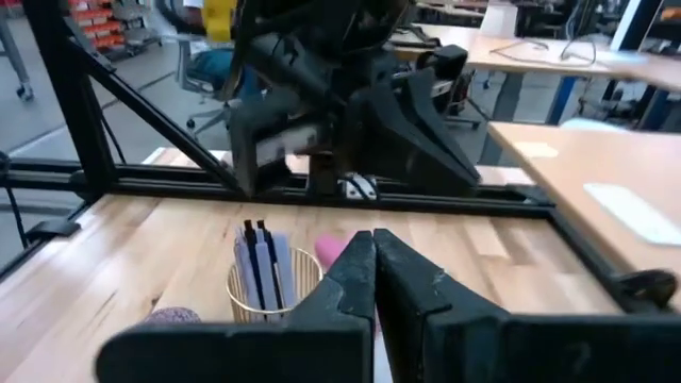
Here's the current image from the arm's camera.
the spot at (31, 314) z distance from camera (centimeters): 35.2
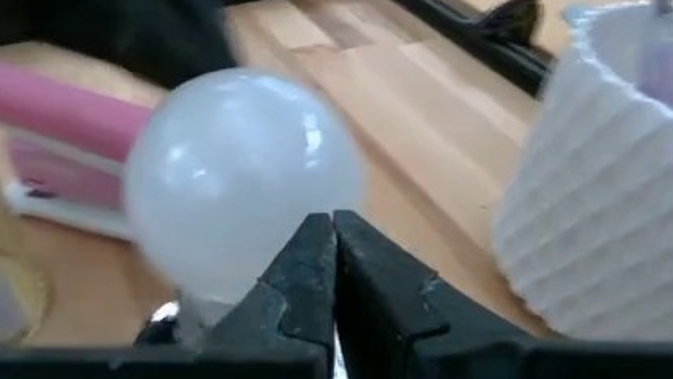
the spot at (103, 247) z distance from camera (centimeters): 25.6
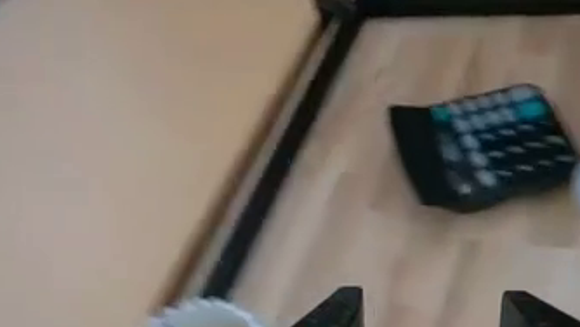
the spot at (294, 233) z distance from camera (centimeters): 51.3
